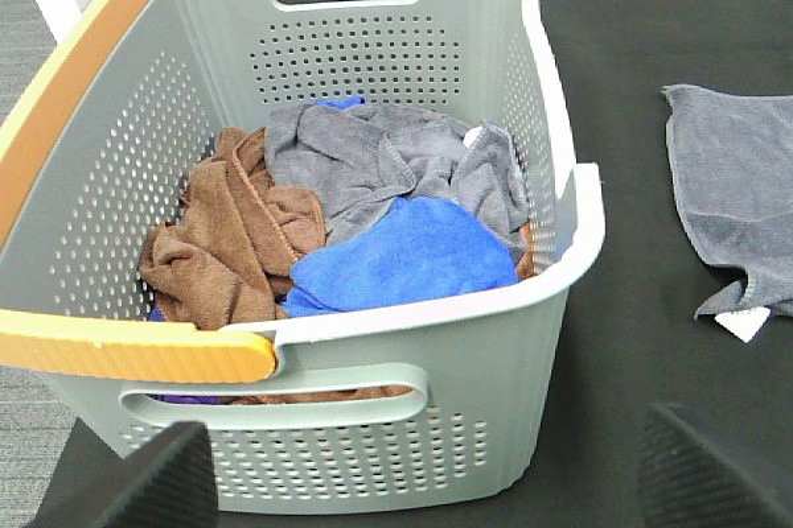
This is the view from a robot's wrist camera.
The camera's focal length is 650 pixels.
Lateral shift needed to align the end effector with the blue cloth at (403,252)? Measure in centimeters.
Left 0.6 cm.
The grey cloth at (385,159), left of the hand or right of it?
Left.
Along the direction of approach, how far does the blue cloth at (403,252) lie ahead of the tips? Measure in centimeters.
29.3 cm.
Lateral offset direction of the brown cloth at (226,243) relative to the TCP: left or right?
Left.
depth from camera for the brown cloth at (226,243)
Measure in centimeters.
42.3 cm.
